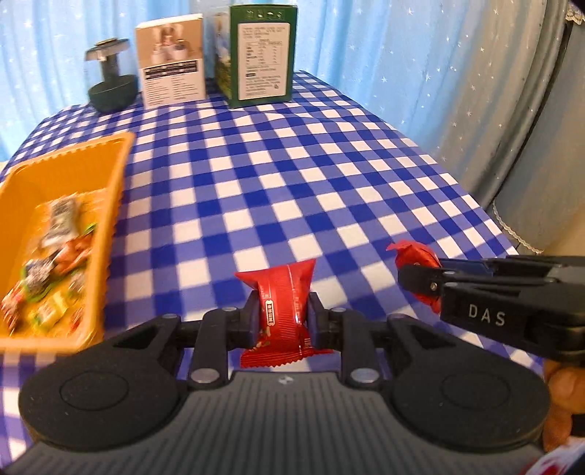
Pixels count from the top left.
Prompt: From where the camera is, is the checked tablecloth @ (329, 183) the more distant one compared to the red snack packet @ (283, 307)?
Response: Yes

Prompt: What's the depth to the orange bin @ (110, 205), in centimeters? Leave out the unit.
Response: 20.5

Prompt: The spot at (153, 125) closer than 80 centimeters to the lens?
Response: Yes

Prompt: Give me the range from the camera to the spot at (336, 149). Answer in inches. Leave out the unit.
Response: 15.8

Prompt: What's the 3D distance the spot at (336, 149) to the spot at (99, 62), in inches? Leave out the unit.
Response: 20.9

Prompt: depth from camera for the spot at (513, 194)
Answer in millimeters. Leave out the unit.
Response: 879

